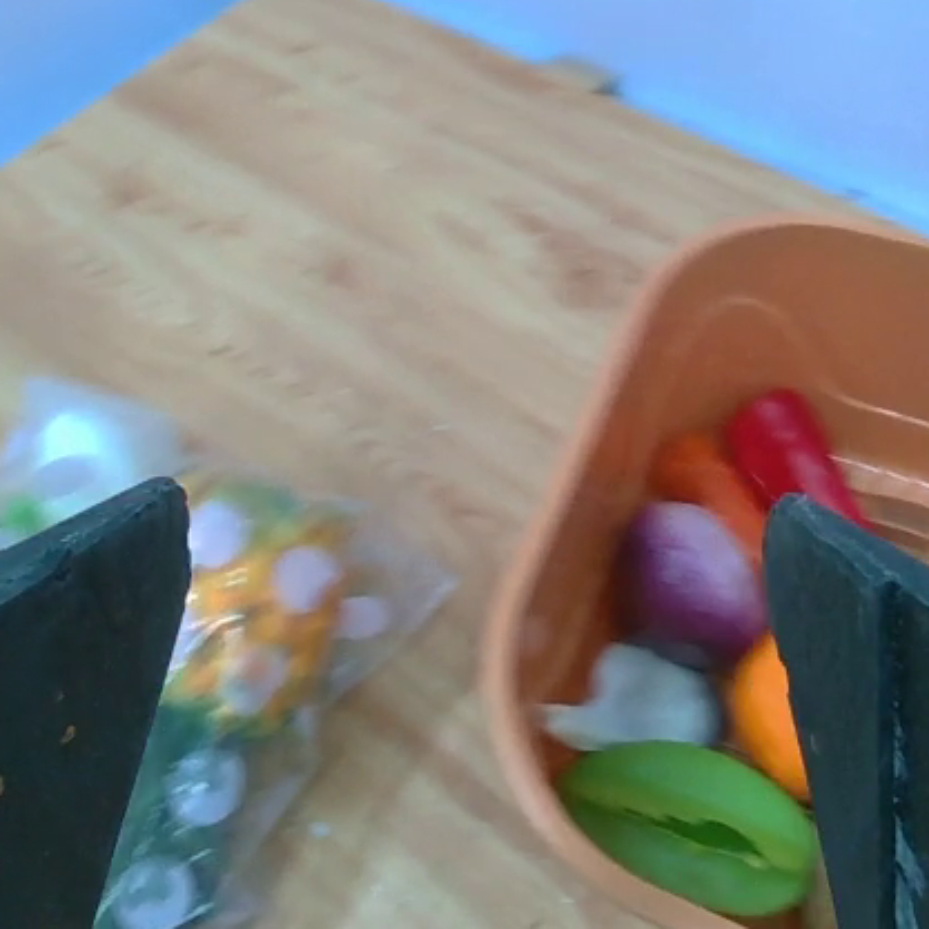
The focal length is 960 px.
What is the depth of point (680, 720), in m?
0.402
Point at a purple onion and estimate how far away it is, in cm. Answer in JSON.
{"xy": [696, 595], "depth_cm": 39.1}
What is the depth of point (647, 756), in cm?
37.6
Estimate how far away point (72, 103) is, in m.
0.793
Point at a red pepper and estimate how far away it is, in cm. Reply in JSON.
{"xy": [780, 448], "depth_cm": 45.0}
